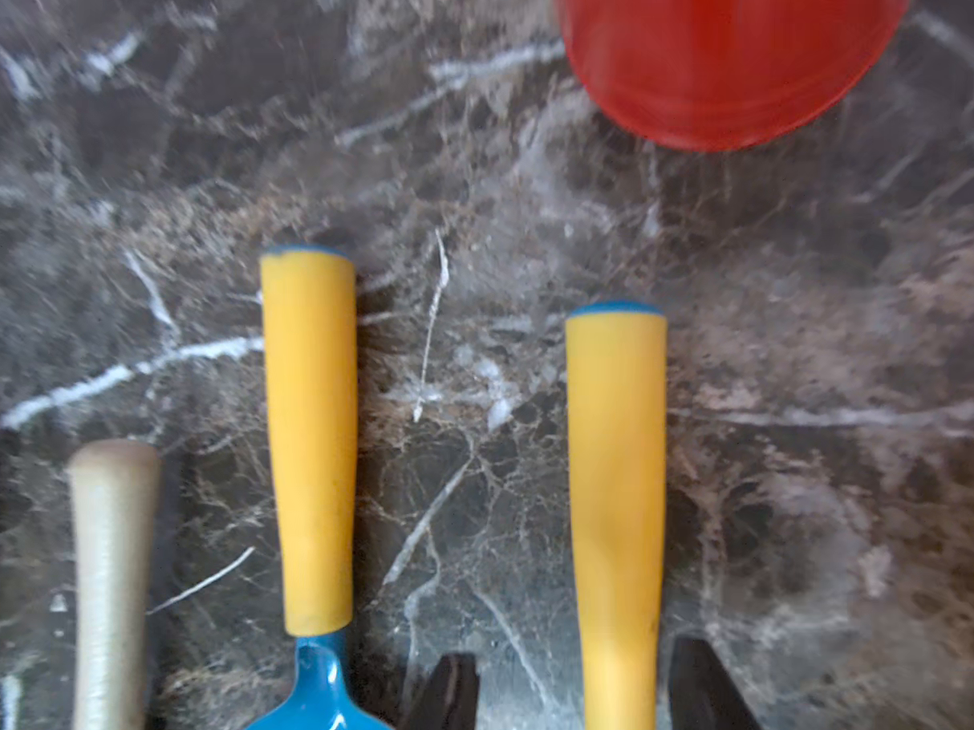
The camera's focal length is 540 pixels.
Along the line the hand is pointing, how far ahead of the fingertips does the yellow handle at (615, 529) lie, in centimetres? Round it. 4 centimetres
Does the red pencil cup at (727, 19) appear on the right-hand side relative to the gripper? yes
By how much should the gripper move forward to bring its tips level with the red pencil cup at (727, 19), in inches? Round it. 2 inches
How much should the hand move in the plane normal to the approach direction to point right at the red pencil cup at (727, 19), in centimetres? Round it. 3 centimetres to the right, then 10 centimetres up
